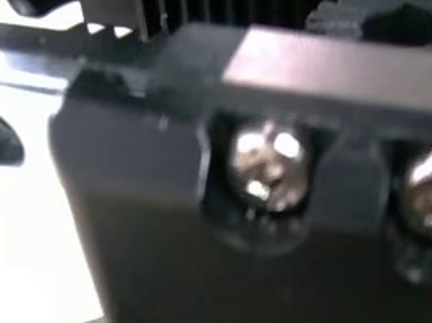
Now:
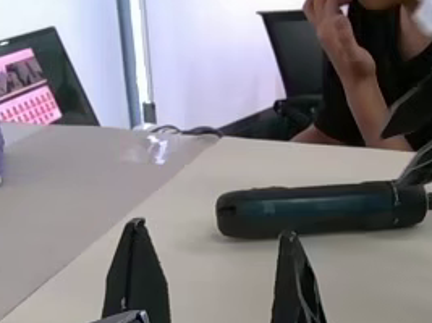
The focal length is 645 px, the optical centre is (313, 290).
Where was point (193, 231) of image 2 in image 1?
out of view
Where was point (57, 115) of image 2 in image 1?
out of view
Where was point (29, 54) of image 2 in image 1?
out of view
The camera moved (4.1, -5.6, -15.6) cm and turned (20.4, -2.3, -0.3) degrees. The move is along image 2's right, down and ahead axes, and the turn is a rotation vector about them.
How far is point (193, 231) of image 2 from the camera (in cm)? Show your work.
Same point in image 1: out of view, so can't triangulate
Estimated depth: about 52.8 cm
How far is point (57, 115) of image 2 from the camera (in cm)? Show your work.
Same point in image 1: out of view, so can't triangulate
Estimated depth: about 102.5 cm
